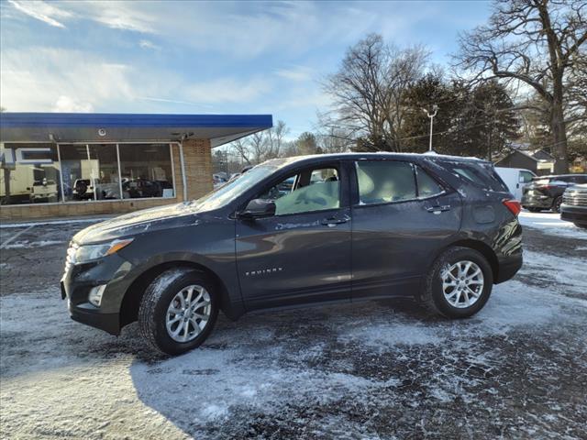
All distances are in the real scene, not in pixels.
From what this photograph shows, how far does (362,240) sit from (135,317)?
2213 millimetres

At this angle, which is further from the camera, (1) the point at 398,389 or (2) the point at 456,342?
(2) the point at 456,342

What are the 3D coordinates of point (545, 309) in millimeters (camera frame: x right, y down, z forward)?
(2850, 1012, 4461)

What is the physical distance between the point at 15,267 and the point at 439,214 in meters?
7.41

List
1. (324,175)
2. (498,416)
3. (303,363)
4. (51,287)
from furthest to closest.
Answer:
(51,287) > (324,175) > (303,363) > (498,416)

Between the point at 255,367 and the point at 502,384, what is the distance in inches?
74.4

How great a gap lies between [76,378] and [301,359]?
1813 mm

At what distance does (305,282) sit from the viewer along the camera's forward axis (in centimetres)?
370

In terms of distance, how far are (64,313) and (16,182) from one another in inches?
528

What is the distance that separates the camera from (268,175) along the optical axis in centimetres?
387

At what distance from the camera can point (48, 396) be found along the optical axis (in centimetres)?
291

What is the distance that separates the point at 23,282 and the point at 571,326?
24.0 ft

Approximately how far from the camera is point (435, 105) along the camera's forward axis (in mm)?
36406

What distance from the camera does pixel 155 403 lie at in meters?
2.77

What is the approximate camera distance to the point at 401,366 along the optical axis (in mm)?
3209

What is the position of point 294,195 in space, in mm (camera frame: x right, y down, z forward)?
(14, -239, 3883)

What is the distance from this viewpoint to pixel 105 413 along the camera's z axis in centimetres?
268

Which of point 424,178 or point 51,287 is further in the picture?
point 51,287

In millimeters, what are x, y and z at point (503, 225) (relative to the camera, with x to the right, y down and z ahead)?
(2318, 56, 4340)

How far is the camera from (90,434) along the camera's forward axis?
8.11 feet

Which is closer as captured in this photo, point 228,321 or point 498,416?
point 498,416

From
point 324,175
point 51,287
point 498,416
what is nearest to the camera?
point 498,416

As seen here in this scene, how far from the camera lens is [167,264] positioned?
3.44 metres
